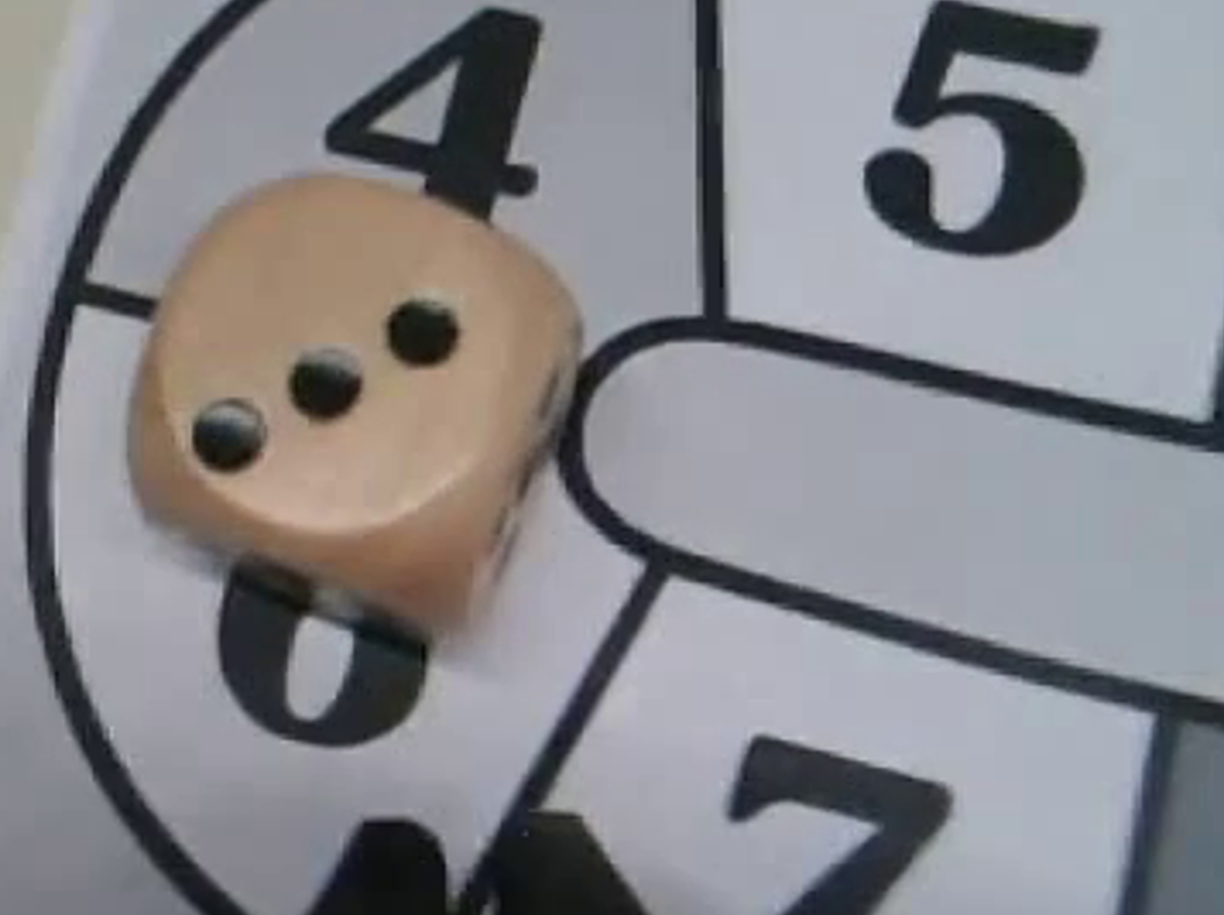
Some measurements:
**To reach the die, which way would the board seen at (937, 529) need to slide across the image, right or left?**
left

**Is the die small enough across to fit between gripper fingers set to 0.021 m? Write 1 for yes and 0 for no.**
0

